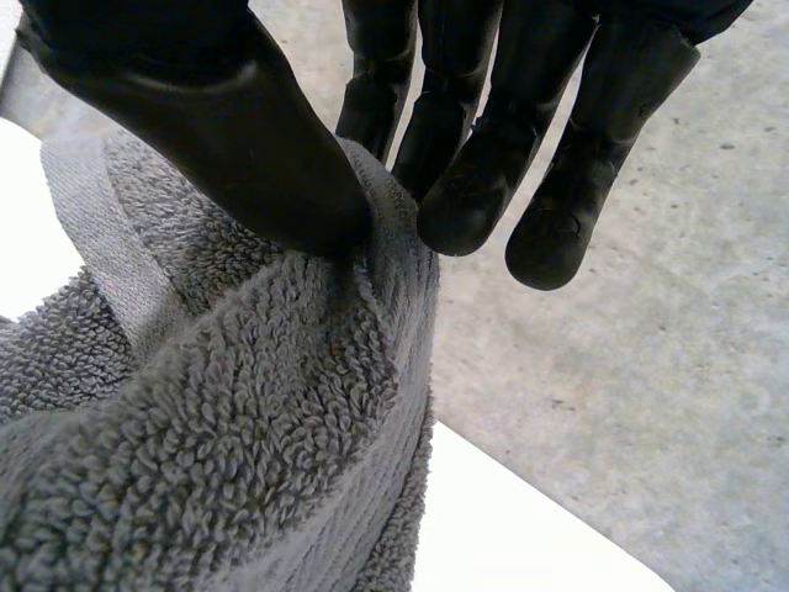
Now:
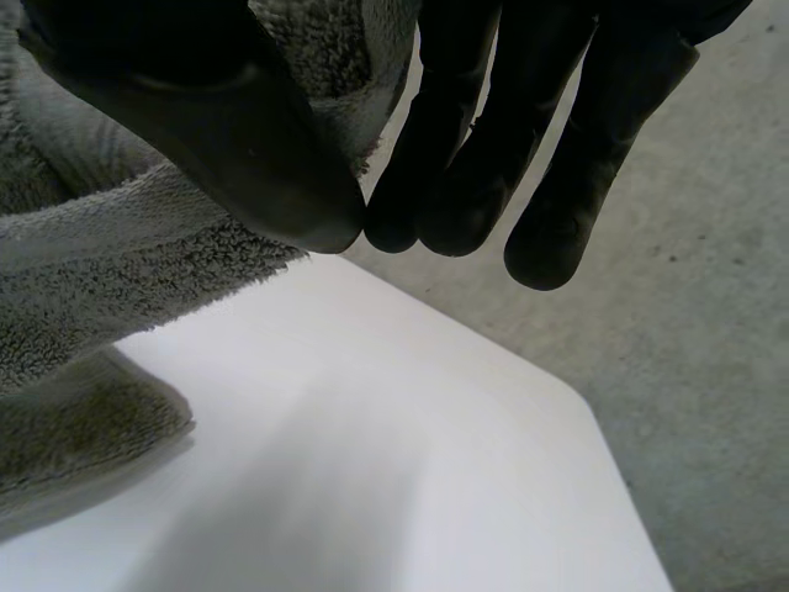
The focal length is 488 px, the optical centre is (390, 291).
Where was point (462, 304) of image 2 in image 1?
[545, 471]
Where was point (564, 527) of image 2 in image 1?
out of view
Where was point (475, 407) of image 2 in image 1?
out of view
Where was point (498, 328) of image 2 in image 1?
[584, 504]
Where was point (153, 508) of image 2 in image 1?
out of view
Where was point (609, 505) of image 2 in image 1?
out of view
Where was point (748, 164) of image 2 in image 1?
out of view
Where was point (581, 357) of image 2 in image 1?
[683, 551]
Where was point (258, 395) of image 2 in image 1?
out of view
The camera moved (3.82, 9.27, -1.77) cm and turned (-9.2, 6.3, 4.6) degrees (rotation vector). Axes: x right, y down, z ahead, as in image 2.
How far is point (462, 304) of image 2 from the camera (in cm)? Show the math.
In image 1: (545, 471)
Lens distortion: small
Corrected for the turn = (545, 471) rotated by (9.2, -6.3, -4.6) degrees = (492, 373)
Disparity in y = 373 − 304 = 69 px
Pixels from centre = 373 − 291 = 82 px
Depth = (focal length × move down − pixels from centre × move ahead) / disparity = (488 × 9.27 − 82 × (-1.77)) / 69 = (4523.76 − (-145.14)) / 69 = 4668.9 / 69 = 67.7 cm
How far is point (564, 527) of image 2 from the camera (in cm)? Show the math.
In image 1: out of view, so can't triangulate
Depth ≈ 36.6 cm
